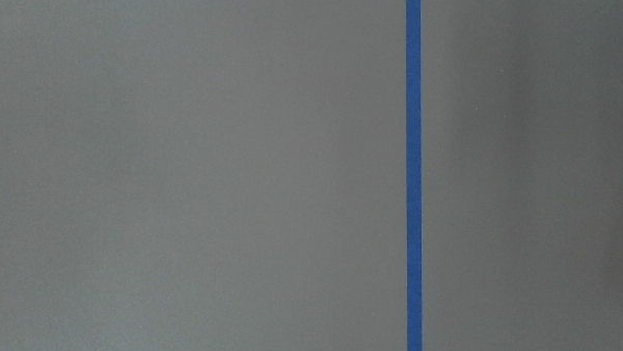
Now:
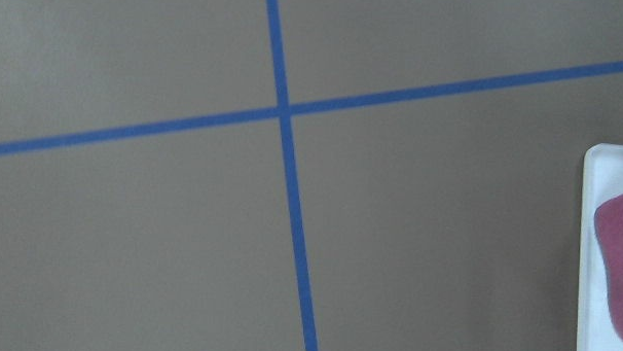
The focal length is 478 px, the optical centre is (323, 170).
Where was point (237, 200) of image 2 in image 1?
[304, 116]
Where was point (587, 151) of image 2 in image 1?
out of view
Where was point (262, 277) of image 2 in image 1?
[325, 207]
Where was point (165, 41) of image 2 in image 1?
out of view
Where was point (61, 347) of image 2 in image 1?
[93, 263]
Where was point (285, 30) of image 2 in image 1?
out of view
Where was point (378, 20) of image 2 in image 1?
out of view
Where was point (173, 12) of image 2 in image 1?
out of view
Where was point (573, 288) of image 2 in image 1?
out of view
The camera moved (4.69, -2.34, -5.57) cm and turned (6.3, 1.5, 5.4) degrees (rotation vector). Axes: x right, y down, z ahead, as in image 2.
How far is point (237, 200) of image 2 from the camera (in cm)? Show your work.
Same point in image 1: (304, 116)
Lens distortion: small
With the camera's turn undone = (304, 116) rotated by (-6.3, -1.5, -5.4) degrees = (289, 171)
Shift in x = 289 - 237 = 52 px
Pixels from centre = 289 - 323 = -34 px
Depth = (focal length * move right - pixels from centre * move ahead) / shift = (478 * 4.69 - (-34) * (-5.57)) / 52 = (2241.82 - 189.38) / 52 = 2052.44 / 52 = 39.5 cm
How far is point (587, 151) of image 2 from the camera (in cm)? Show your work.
Same point in image 1: out of view, so can't triangulate
Depth by eye: about 39.9 cm
